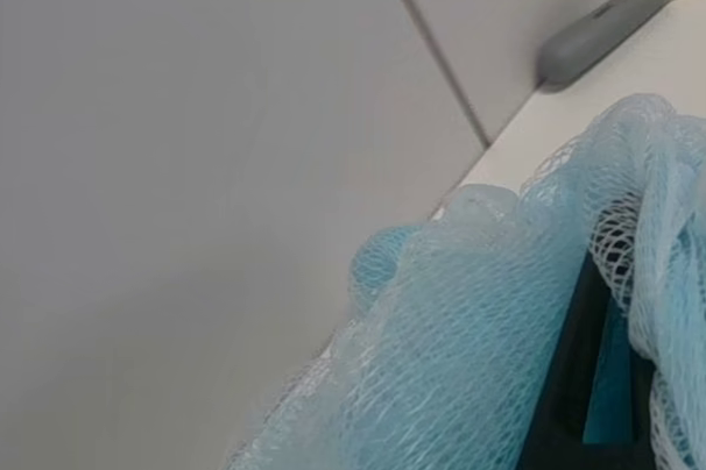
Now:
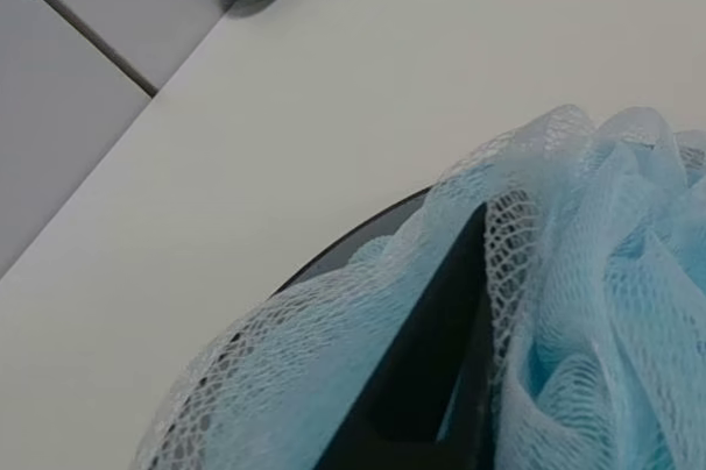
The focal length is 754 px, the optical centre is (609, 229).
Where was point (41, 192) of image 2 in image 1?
[415, 210]
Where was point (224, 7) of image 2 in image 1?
[536, 84]
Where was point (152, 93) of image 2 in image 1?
[486, 146]
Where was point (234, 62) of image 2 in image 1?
[546, 125]
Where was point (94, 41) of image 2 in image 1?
[463, 105]
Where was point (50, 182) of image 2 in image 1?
[421, 203]
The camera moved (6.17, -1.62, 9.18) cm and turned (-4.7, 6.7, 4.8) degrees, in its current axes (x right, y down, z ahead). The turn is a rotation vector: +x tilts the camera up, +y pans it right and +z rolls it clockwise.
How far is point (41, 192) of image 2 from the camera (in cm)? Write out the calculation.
Same point in image 1: (415, 210)
Lens distortion: too large to triangulate
Depth ~ 26.5 cm
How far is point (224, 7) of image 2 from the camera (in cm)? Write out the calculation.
Same point in image 1: (536, 84)
Lens distortion: small
Without the rotation = (536, 84) rotated by (4.7, -6.7, -4.8) degrees = (428, 26)
Shift in x = 428 - 224 = 204 px
Pixels from centre = 428 - 609 = -181 px
Depth = (focal length * move right - pixels from centre * move ahead) / shift = (754 * 6.17 - (-181) * 9.18) / 204 = (4652.18 - (-1661.58)) / 204 = 6313.76 / 204 = 30.9 cm
